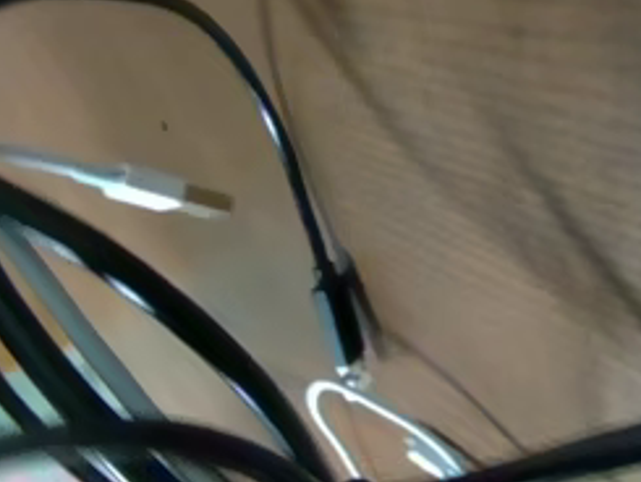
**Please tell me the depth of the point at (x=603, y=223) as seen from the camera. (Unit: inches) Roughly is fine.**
6 inches

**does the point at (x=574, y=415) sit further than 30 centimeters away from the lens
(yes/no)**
no

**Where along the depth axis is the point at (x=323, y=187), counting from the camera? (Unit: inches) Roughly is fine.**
10 inches

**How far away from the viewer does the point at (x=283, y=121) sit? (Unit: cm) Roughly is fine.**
26 centimeters

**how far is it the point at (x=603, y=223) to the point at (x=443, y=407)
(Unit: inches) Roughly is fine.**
5 inches

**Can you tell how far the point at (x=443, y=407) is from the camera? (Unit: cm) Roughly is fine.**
26 centimeters

